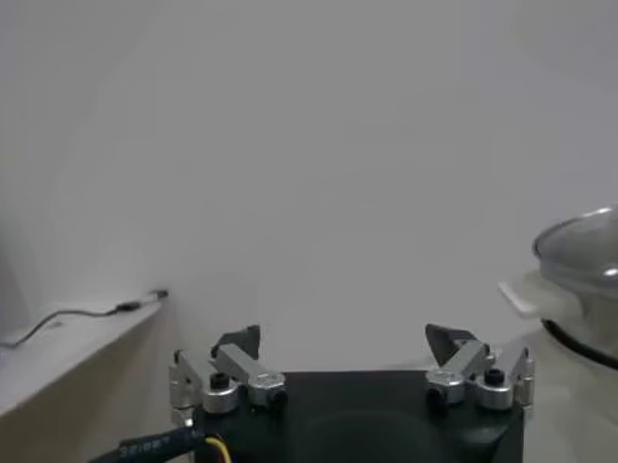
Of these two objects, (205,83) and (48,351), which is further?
(205,83)

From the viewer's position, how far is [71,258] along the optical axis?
2.376 ft

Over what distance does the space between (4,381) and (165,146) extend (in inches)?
15.33

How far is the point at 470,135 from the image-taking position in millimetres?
630

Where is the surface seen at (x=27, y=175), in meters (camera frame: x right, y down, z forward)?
(-0.479, -0.095, 0.714)

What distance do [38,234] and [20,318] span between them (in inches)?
6.31

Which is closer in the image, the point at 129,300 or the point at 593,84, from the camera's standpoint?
the point at 593,84

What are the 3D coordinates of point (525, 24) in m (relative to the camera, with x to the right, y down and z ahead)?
(0.318, -0.303, 0.593)

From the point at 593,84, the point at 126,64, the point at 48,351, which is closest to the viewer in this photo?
the point at 48,351

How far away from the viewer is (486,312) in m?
0.663

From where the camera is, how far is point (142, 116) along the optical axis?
0.679m

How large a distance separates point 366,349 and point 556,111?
0.477 m

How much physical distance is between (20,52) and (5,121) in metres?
0.116

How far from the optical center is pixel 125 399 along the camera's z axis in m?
0.747

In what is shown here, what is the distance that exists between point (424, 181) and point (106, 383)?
65.7 cm

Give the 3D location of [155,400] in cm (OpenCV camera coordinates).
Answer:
(-27.4, 30.3, 74.2)

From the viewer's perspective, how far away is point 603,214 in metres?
0.450

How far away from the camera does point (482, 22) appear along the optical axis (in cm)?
60.0

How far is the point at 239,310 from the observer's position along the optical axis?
704 mm

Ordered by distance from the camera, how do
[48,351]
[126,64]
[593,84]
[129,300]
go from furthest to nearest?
[129,300] → [126,64] → [593,84] → [48,351]

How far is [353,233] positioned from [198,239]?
0.258m

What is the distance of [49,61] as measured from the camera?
26.83 inches
